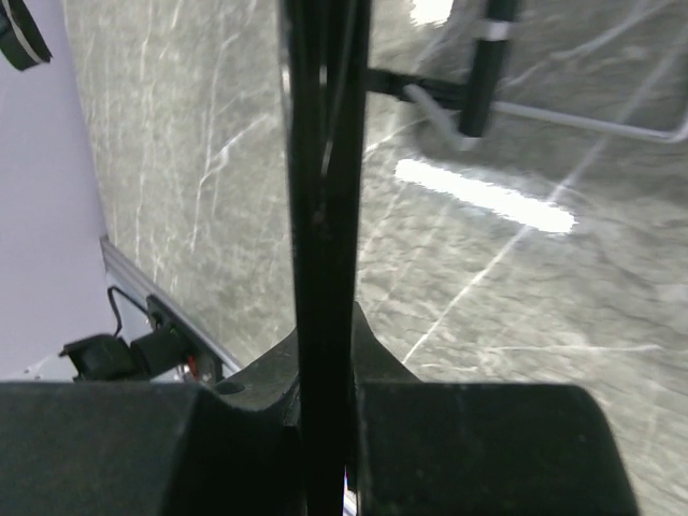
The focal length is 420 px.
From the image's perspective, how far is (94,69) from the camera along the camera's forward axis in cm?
56.2

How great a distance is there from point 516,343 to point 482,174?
0.338ft

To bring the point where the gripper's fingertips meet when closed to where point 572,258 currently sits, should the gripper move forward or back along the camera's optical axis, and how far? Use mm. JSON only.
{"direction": "forward", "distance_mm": 67}

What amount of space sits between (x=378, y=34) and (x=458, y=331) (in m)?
0.193

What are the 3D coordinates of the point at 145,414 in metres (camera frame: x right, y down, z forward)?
(-0.016, 0.012, 0.032)

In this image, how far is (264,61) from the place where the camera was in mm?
329

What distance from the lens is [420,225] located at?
0.275 m

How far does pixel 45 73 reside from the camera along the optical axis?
61.2cm

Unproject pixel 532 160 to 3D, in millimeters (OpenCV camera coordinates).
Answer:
(92, -49, 215)

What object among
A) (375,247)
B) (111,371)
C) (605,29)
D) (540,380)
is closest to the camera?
(605,29)

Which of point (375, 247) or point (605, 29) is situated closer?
point (605, 29)

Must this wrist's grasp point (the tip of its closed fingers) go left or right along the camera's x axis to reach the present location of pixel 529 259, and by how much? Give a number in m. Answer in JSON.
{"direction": "right", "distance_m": 0.103}

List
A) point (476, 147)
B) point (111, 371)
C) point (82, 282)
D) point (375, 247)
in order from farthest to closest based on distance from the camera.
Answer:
point (82, 282)
point (111, 371)
point (375, 247)
point (476, 147)

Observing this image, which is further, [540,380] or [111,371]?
[111,371]

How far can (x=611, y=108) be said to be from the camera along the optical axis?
18.5 centimetres

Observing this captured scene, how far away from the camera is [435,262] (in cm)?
27.6

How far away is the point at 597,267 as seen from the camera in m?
0.209

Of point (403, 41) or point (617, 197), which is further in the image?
point (403, 41)

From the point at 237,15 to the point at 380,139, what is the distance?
0.170 meters

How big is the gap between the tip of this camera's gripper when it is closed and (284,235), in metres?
0.242

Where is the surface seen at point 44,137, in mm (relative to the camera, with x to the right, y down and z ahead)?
(-475, -183, 644)

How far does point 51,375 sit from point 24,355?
1.182ft

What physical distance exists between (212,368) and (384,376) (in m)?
0.549

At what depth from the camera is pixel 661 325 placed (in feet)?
0.649

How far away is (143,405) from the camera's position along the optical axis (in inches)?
1.29

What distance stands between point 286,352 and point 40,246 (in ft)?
2.613

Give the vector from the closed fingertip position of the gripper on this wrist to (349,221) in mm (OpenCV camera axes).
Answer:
(5, -23, -87)
